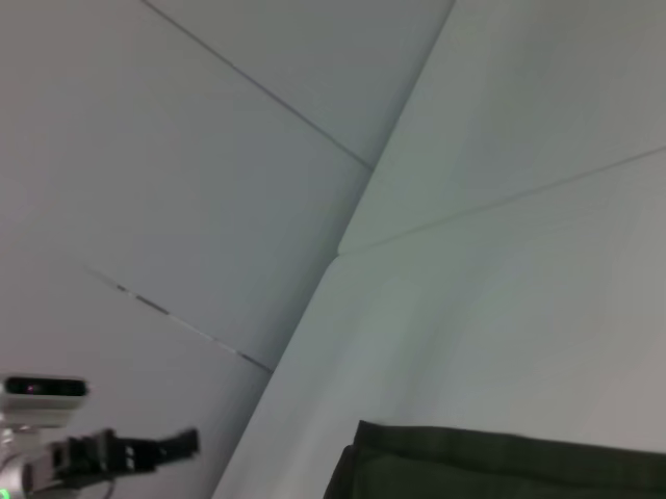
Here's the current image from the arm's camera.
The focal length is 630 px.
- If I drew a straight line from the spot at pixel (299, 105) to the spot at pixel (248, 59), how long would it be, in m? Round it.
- I'd say 0.11 metres.
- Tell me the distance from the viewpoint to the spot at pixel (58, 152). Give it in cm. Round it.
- About 92 centimetres.
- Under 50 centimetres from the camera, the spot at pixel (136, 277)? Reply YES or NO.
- NO.
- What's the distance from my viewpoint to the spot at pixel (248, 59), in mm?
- 1041 millimetres.
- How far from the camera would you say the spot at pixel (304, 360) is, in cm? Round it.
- It's about 88 centimetres away.
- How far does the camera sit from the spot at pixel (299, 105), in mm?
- It's 1074 millimetres away.
